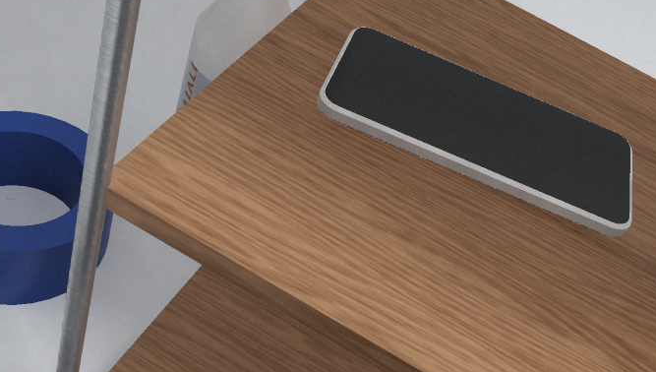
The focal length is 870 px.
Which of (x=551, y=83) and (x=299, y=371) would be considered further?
(x=299, y=371)

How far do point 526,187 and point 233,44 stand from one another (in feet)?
0.668

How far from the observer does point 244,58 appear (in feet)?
1.324

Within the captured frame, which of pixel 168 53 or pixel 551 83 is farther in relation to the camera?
pixel 168 53

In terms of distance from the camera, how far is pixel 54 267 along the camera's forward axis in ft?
1.621

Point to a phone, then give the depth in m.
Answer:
[481, 130], 0.403 m

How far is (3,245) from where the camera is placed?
472 mm

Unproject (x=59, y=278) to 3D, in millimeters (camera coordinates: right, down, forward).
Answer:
(-154, 53, 505)

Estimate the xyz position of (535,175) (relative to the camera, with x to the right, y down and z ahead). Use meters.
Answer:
(0.095, -0.005, 0.391)

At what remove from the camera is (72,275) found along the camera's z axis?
358 mm

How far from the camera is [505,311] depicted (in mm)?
338

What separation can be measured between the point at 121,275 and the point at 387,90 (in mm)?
229

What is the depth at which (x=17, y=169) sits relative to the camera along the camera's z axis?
0.556 metres

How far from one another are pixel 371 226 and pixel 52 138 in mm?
268

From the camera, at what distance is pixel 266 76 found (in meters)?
0.399

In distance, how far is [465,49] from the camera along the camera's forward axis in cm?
46.5

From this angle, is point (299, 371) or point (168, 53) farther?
point (168, 53)

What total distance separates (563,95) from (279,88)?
16.2 centimetres
